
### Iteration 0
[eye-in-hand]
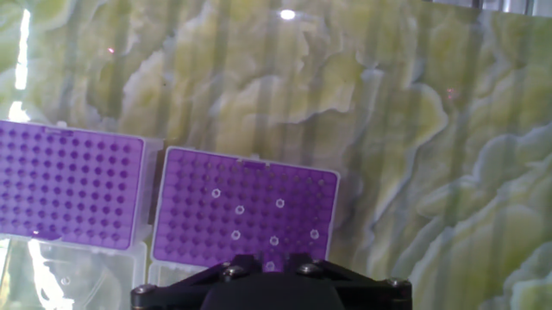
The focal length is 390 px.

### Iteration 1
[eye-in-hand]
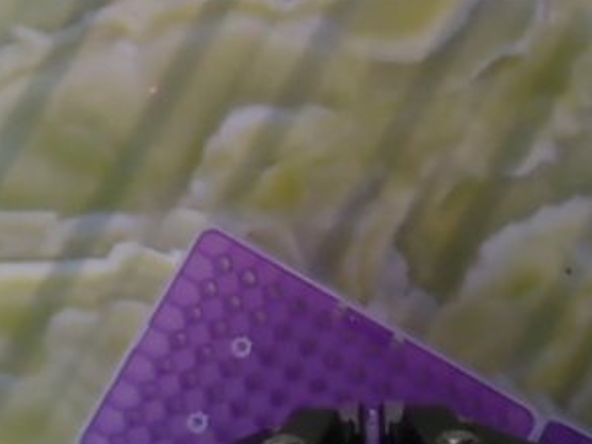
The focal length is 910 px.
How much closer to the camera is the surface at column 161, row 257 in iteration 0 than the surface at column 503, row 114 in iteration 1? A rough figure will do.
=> 2 inches.
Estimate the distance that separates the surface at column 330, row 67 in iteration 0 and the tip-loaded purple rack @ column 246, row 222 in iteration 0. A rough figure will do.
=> 5 inches.
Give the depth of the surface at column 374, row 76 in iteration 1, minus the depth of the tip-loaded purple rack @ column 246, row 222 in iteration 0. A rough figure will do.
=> 2 inches.
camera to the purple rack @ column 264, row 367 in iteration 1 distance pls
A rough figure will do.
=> 11 inches.
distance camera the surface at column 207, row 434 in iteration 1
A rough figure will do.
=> 11 inches.
